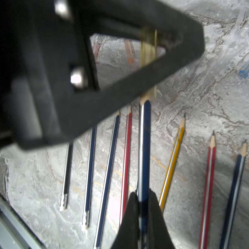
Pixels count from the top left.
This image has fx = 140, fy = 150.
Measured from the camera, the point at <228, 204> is 12.7 cm away.
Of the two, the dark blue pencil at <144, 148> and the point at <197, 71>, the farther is the point at <197, 71>.
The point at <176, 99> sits 18.2 cm from the camera.
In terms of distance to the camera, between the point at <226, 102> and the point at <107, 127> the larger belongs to the point at <107, 127>.
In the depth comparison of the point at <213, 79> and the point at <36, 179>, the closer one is the point at <213, 79>.
